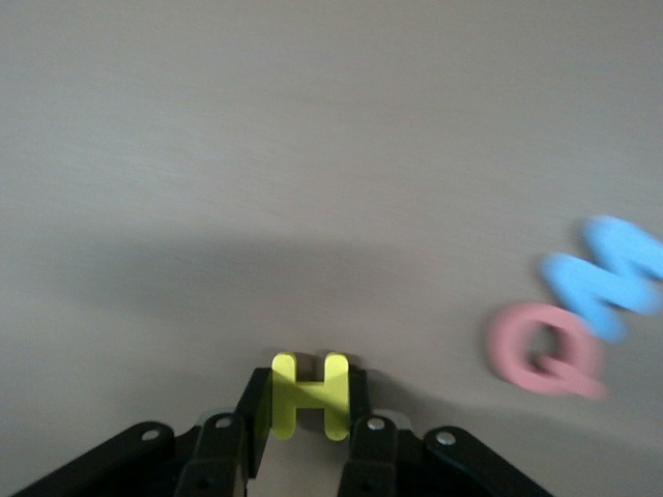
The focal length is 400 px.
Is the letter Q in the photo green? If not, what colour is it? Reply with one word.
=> Pink
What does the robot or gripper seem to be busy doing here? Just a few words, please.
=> Picking up or moving toy letters
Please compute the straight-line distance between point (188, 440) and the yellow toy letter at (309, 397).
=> 4.8 cm
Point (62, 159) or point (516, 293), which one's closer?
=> point (516, 293)
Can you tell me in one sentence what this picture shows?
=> A black gripper holds a yellow letter H over a plain greyish surface, with a pink letter Q and a blue zigzag-shaped letter off to the right.
